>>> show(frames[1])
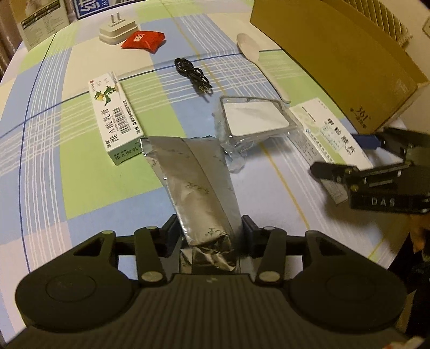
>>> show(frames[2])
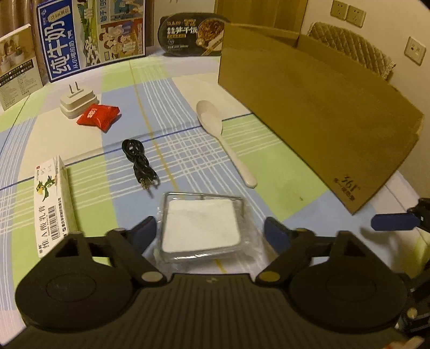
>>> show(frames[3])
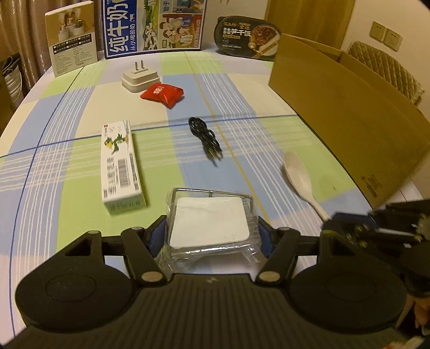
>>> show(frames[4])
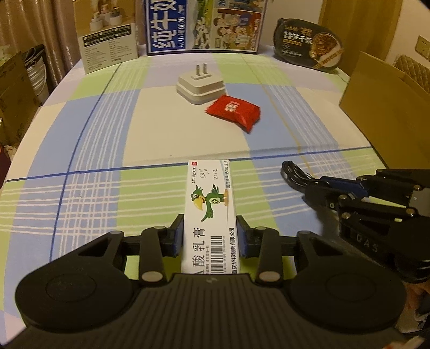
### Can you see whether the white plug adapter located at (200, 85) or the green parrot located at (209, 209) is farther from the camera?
the white plug adapter

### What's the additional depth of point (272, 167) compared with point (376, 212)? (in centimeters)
about 11.6cm

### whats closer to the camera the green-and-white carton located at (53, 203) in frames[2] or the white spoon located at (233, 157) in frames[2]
the green-and-white carton

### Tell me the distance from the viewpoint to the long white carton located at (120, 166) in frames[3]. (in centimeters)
about 18.8cm

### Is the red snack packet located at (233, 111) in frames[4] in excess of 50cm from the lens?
nope

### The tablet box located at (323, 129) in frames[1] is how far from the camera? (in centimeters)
about 20.0cm

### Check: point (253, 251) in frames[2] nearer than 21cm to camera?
yep

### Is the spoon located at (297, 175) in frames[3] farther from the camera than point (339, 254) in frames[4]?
yep

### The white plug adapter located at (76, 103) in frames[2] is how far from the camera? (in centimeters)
about 26.4cm

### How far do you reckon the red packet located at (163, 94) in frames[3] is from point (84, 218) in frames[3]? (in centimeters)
about 21.9cm

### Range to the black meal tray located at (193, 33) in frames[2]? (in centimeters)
about 44.0cm

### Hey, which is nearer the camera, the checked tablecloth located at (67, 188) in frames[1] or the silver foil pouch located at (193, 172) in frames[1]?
the silver foil pouch

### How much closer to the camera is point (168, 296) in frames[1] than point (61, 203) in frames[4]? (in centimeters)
11.7cm

